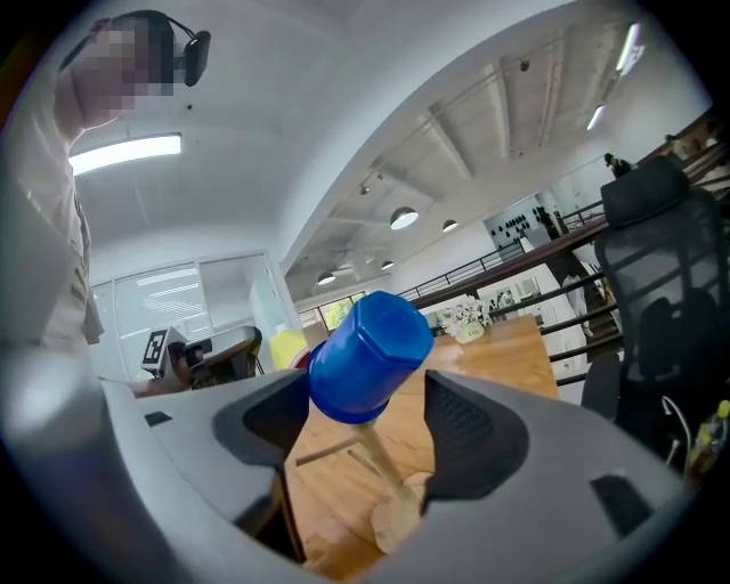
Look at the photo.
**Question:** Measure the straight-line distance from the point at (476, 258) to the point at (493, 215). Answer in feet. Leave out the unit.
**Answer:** 5.5

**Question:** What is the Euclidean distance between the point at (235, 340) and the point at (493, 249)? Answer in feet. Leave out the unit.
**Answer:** 22.5

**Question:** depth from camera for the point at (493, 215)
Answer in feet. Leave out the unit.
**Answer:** 16.2

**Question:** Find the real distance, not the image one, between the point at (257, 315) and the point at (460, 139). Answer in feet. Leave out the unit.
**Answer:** 17.9

